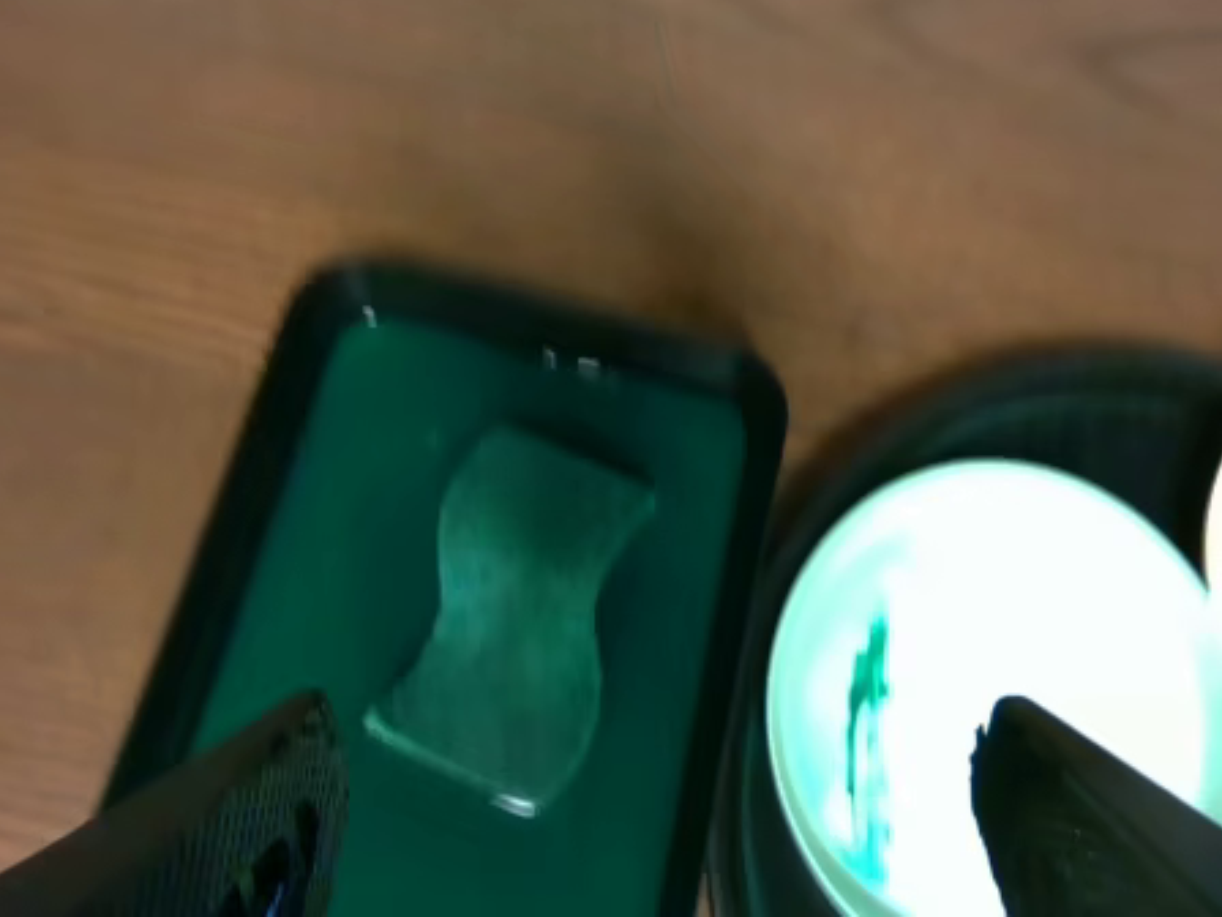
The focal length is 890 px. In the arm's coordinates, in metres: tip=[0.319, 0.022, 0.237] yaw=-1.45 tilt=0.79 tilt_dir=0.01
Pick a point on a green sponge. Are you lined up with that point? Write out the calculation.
Green sponge: at (514, 620)
Going straight down, the gripper lands at: (579, 735)
Offset right in the image ≈ -0.025 m
Offset up in the image ≈ 0.037 m
Image right, in the arm's axes = (cos(yaw), sin(yaw)) = (cos(-1.45), sin(-1.45)) = (0.121, -0.993)
Image up, in the arm's axes = (-sin(yaw), cos(yaw)) = (0.993, 0.121)
Move = offset right · image right + offset up · image up = -0.025 · (0.121, -0.993) + 0.037 · (0.993, 0.121) = (0.034, 0.029) m
Goal = tip + move = (0.319, 0.022) + (0.034, 0.029) = (0.353, 0.051) m
Distance to move = √(0.034² + 0.029²) = 0.045 m
Lined up (within 0.02 m)? 0.045 ≥ 0.02, so no
